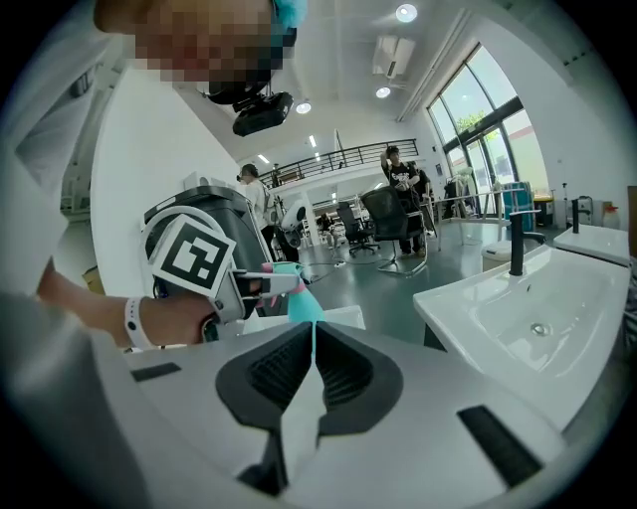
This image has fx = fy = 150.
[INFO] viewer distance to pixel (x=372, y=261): 2206mm
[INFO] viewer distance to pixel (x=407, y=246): 1996mm
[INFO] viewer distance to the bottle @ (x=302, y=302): 267mm
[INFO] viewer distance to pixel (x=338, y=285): 1718mm
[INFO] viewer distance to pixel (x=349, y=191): 5532mm
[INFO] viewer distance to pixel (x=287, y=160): 5199mm
